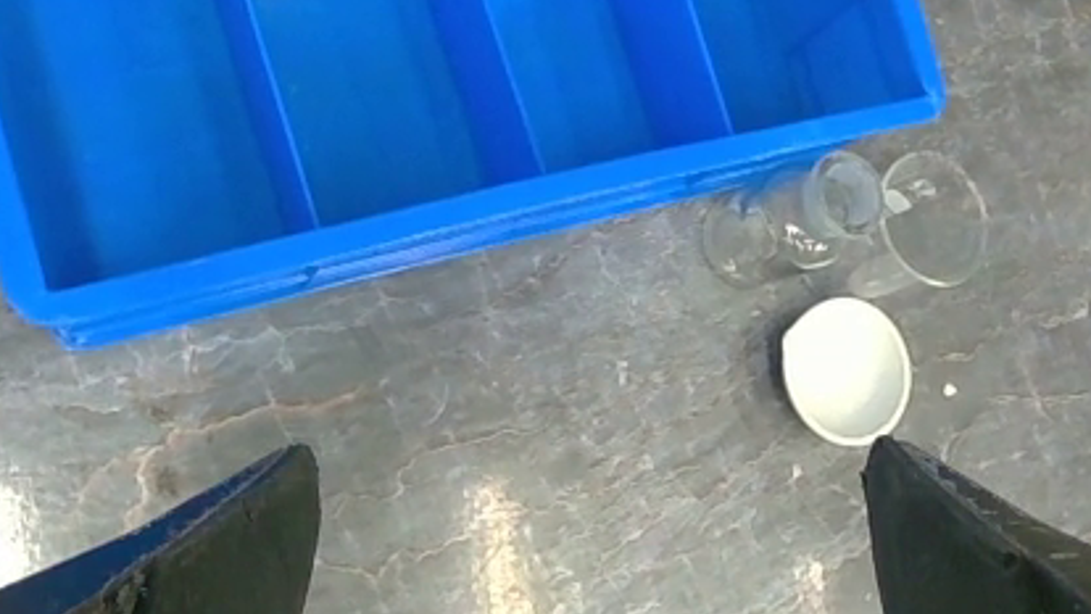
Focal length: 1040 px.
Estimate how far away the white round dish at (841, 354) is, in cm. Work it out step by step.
True span ~ 6.6 cm
Edges: (847, 299), (847, 446)
Span in the image = 446 - 299 = 147 px
Distance from the camera = focal length * true span / span in the image = 1040 * 6.6 / 147 = 46.7 cm
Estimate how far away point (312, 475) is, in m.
0.145
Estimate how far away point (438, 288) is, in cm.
41.2
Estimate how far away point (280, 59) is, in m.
0.398
